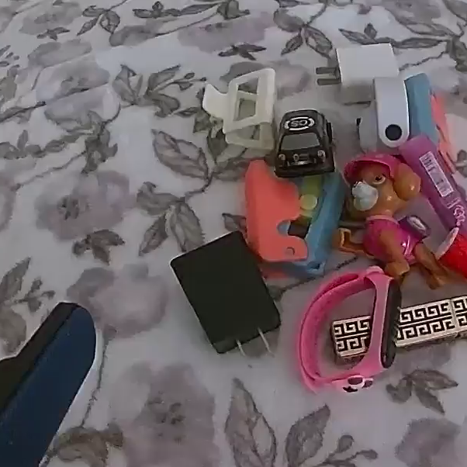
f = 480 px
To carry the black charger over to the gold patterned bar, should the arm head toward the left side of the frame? No
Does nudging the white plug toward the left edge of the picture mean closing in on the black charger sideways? Yes
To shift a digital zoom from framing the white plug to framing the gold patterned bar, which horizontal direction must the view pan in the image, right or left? Right
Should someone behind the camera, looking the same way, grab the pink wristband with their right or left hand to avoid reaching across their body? Right
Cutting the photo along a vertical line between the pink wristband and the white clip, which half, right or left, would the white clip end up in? Left
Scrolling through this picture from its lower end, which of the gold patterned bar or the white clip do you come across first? The gold patterned bar
